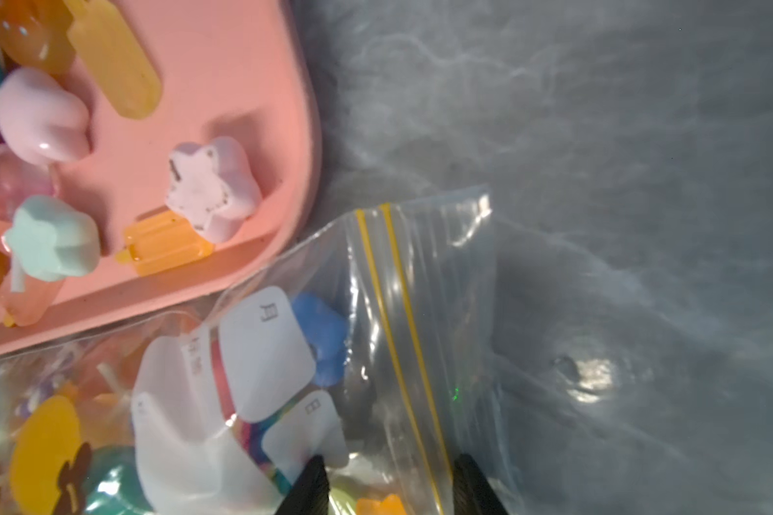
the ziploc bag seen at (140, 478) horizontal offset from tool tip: Left: 2.5in.
